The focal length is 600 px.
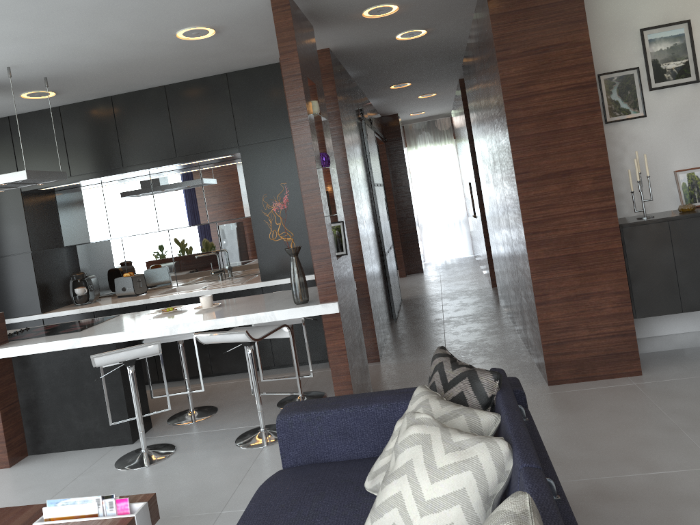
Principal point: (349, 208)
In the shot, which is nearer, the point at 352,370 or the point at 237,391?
the point at 352,370

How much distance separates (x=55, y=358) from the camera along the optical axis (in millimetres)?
3929

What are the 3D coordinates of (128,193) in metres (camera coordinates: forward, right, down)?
(5.76, -2.12, -0.14)

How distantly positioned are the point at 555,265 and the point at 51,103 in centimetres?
428

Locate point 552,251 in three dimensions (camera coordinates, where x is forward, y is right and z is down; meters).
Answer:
(3.68, 1.24, 0.26)

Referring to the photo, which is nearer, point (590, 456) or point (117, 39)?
point (590, 456)

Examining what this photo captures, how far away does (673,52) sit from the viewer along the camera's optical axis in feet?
13.0

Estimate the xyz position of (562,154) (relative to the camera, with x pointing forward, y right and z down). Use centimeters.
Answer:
(365, 129, -33)

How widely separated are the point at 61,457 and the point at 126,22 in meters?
2.74

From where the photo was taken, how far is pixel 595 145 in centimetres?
362

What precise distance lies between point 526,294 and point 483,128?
5.50 ft

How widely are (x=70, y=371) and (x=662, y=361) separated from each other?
3.80m

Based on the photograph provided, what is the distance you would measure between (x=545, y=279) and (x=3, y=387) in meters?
3.49

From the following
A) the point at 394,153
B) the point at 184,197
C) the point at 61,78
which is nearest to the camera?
the point at 61,78

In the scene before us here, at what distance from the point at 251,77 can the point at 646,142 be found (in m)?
3.06

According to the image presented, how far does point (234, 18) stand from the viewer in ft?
12.3

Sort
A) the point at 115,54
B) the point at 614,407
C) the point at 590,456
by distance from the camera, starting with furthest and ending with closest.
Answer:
the point at 115,54 > the point at 614,407 > the point at 590,456

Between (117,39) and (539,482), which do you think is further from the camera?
(117,39)

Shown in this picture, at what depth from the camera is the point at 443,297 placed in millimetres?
7173

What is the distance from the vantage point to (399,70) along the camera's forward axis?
616 cm

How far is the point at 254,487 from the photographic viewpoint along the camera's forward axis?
2.98m

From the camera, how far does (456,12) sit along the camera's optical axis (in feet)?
14.5

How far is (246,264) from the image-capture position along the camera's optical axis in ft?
19.1
